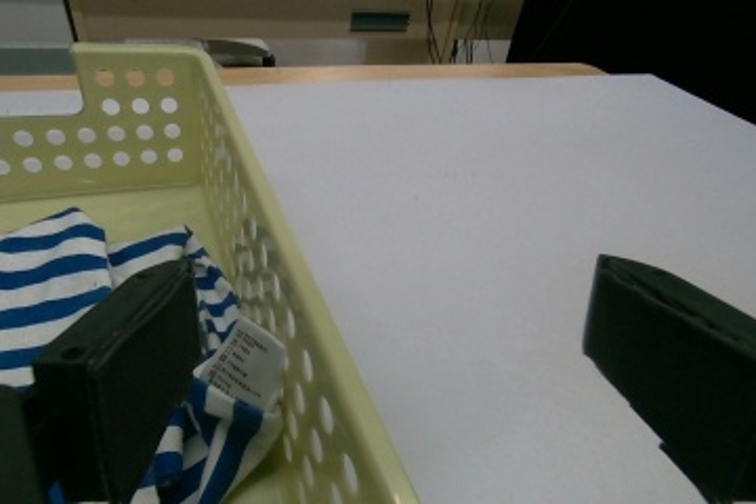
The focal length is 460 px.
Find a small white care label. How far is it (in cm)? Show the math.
Location: (242, 364)
Endpoints: (230, 394), (269, 334)
Size in the image = sqrt((269 - 230)^2 + (394 - 334)^2) = 72 px
True size: about 2.3 cm
Depth = focal length * true size / size in the image = 460 * 2.3 / 72 = 14.7 cm
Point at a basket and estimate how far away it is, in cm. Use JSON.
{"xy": [244, 211], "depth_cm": 17.7}
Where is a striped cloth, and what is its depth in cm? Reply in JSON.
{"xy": [13, 292], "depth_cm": 18.1}
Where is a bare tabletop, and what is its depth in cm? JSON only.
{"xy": [484, 190], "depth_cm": 33.4}
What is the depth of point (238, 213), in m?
0.189
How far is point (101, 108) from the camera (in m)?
0.245
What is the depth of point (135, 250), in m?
0.216
